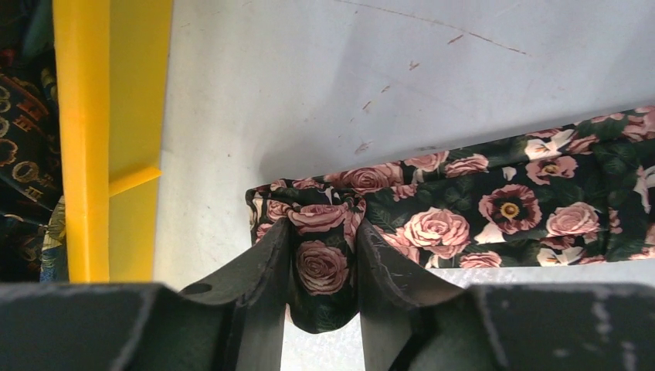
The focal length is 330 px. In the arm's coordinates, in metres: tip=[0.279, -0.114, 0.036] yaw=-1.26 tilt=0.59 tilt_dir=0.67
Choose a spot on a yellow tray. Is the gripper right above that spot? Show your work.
Yellow tray: pixel (112, 32)
Going straight down, the gripper lands at: (324, 225)
Offset right in the image ≈ -0.078 m
Offset up in the image ≈ 0.080 m
Image right, in the arm's axes = (cos(yaw), sin(yaw)) = (cos(-1.26), sin(-1.26)) = (0.306, -0.952)
Image up, in the arm's axes = (-sin(yaw), cos(yaw)) = (0.952, 0.306)
Move = offset right × image right + offset up × image up = -0.078 × (0.306, -0.952) + 0.080 × (0.952, 0.306) = (0.052, 0.099) m
Goal = tip + move = (0.279, -0.114) + (0.052, 0.099) = (0.331, -0.015) m
Distance to move = √(0.052² + 0.099²) = 0.112 m
Lined up (within 0.02 m)? 0.112 ≥ 0.02, so no
